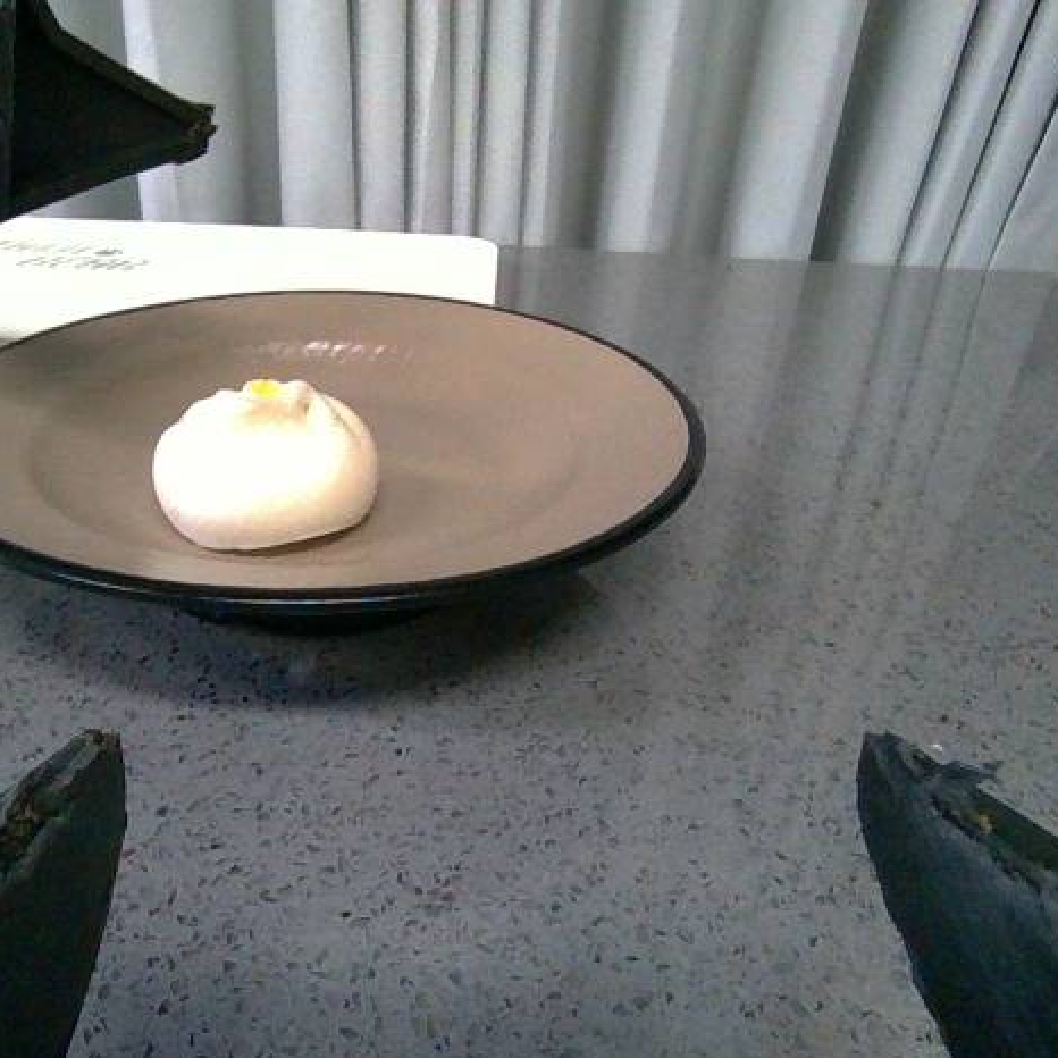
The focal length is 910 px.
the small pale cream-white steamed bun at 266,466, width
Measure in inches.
A gripper closing on the small pale cream-white steamed bun at 266,466 needs an opening of about 2.3 in.
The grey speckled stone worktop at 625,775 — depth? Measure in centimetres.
The depth of the grey speckled stone worktop at 625,775 is 20.0 cm.
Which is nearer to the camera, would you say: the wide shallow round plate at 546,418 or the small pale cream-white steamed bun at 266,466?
The nearer to the camera, of the wide shallow round plate at 546,418 and the small pale cream-white steamed bun at 266,466, is the small pale cream-white steamed bun.
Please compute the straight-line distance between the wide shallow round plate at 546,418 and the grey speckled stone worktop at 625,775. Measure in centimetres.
A straight line from the wide shallow round plate at 546,418 to the grey speckled stone worktop at 625,775 would be 13.0 cm long.
